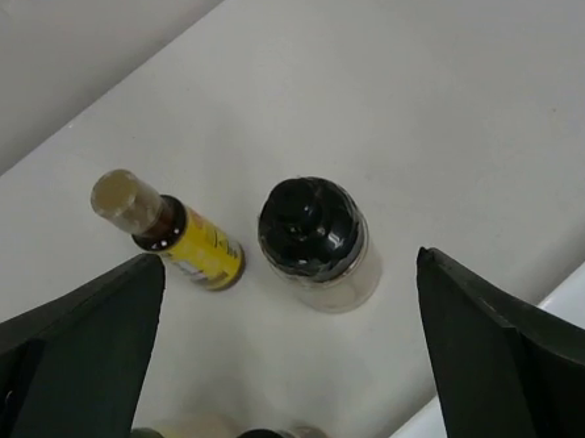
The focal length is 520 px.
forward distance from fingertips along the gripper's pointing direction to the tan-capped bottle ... 9.6 cm
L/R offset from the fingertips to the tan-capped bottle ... left by 7.7 cm
